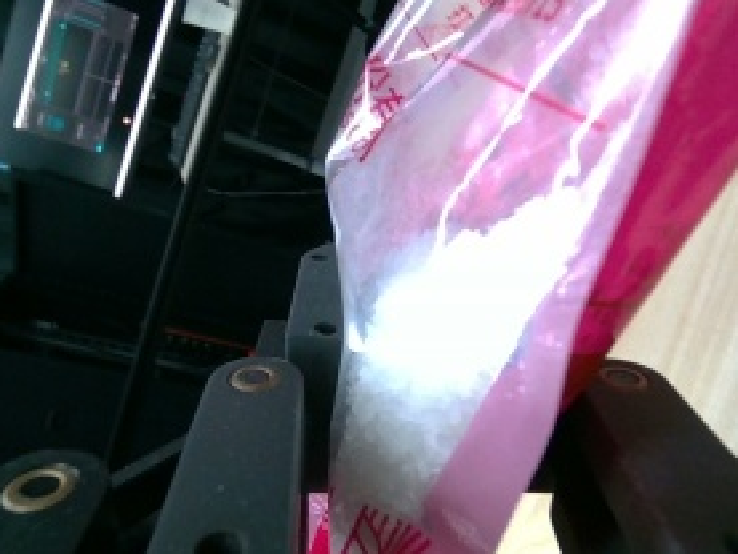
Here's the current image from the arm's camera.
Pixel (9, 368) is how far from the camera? approx. 142 cm
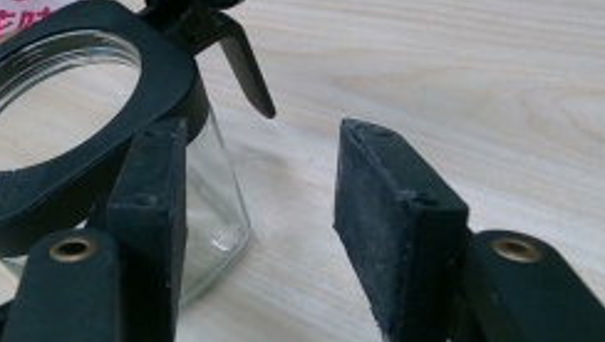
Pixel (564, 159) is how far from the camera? approx. 21 cm
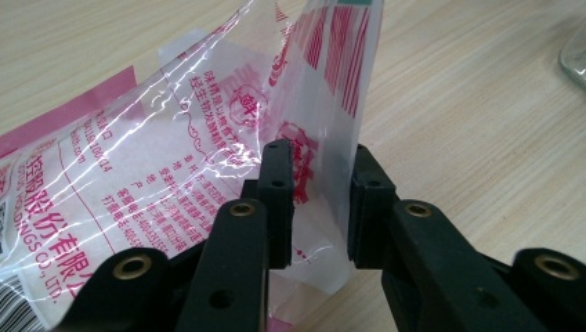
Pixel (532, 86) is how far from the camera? approx. 16 cm
